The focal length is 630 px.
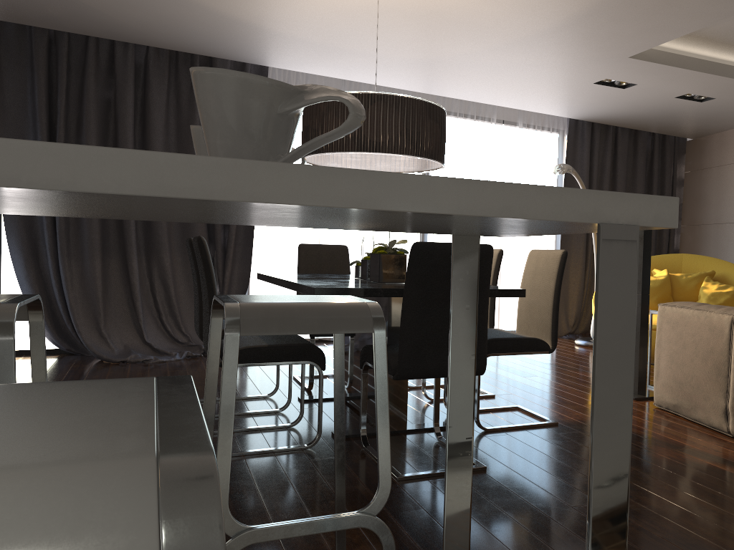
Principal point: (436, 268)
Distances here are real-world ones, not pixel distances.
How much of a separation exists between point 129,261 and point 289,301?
427cm

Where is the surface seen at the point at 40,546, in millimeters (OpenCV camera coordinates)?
(-180, 126, 286)

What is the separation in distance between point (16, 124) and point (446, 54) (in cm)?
338

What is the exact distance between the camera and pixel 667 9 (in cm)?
396

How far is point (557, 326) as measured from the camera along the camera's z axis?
344 cm

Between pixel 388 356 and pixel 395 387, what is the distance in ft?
1.92

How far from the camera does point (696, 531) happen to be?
7.05 feet

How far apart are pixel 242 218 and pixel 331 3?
3.54m

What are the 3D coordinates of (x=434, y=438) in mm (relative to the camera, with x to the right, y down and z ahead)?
(-13, 845, 3132)

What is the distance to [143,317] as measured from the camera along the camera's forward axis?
515 centimetres

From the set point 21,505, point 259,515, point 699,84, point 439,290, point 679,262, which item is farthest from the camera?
point 679,262

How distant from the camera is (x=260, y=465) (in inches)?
105

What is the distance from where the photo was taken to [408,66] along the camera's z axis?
211 inches

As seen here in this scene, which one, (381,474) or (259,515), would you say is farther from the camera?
(259,515)

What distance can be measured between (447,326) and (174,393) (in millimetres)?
2127

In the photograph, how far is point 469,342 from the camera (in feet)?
4.60

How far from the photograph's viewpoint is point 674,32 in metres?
4.35

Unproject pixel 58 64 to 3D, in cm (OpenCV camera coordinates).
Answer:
(-294, -159, 490)

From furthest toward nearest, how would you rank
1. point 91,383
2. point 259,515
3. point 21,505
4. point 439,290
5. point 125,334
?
1. point 125,334
2. point 439,290
3. point 259,515
4. point 91,383
5. point 21,505

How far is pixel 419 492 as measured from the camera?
7.94 ft

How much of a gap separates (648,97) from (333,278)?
4.06 meters

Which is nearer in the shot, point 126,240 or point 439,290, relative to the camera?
point 439,290

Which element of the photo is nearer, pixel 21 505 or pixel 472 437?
pixel 21 505
